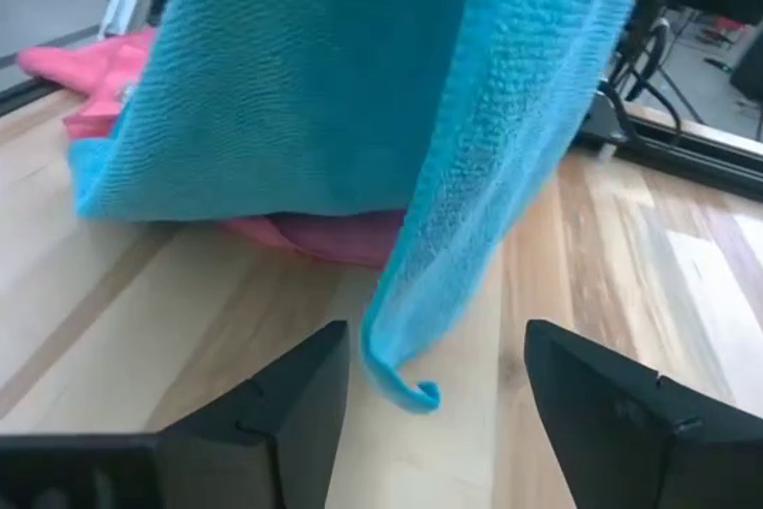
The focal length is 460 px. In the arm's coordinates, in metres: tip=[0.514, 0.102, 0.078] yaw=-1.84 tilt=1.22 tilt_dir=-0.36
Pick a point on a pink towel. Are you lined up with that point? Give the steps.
Pink towel: at (96, 69)
Spot straight below the gripper: (358, 488)
Error right in the picture ≈ -0.208 m
Error up in the picture ≈ 0.257 m
Picture right, in the arm's axes = (cos(yaw), sin(yaw)) = (cos(-1.84), sin(-1.84)) = (-0.266, -0.964)
Picture up, in the arm's axes = (-sin(yaw), cos(yaw)) = (0.964, -0.266)
Move = error right · picture right + error up · picture up = -0.208 · (-0.266, -0.964) + 0.257 · (0.964, -0.266) = (0.303, 0.132) m
Target = tip + move = (0.514, 0.102) + (0.303, 0.132) = (0.817, 0.234) m
Length of the move = √(0.303² + 0.132²) = 0.331 m
Lined up (within 0.02 m)? 0.331 ≥ 0.02, so no
